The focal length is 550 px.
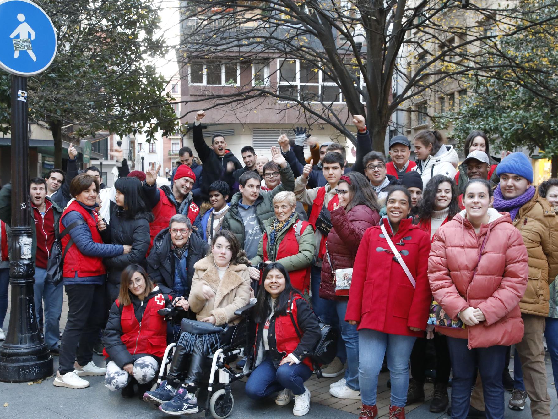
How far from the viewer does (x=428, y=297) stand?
14.0 feet

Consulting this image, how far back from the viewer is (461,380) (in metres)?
4.15

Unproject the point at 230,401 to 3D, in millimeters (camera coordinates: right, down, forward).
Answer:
(-414, 1627, 4698)

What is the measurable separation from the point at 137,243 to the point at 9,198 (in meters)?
1.55

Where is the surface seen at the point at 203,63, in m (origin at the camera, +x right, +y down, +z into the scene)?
(-1.58, -3.05, 11.56)

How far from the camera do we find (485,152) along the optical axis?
237 inches

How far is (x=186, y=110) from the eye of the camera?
81.2 feet

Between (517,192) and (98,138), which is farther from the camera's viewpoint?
(98,138)

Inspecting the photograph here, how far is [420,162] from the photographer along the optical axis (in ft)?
21.0

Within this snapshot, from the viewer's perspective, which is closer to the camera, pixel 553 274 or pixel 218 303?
pixel 553 274

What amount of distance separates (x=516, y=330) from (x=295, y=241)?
224 centimetres

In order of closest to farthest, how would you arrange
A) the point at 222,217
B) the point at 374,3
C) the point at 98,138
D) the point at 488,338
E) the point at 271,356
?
the point at 488,338 < the point at 271,356 < the point at 222,217 < the point at 374,3 < the point at 98,138

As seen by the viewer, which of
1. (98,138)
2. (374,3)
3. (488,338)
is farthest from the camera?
(98,138)

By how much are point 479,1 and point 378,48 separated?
10963 mm

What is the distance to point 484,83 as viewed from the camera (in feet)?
40.2

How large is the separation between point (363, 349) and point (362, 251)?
77 cm

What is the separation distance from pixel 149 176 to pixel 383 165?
8.17 ft

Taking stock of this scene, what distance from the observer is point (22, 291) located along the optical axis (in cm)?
559

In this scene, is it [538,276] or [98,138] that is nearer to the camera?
[538,276]

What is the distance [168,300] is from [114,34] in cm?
818

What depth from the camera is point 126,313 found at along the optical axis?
519 centimetres

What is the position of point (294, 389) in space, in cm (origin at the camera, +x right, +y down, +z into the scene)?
(13, 153, 471)

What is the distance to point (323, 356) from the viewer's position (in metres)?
4.81
